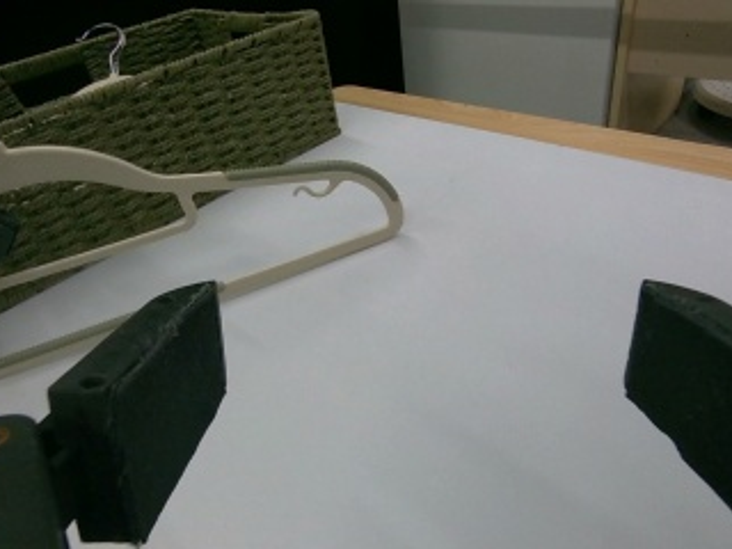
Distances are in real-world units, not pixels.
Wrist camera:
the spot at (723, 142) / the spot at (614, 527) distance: 176.8 centimetres
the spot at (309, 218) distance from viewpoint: 40.5 centimetres
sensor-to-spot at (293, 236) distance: 38.8 centimetres
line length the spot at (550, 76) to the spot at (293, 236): 131.1 centimetres
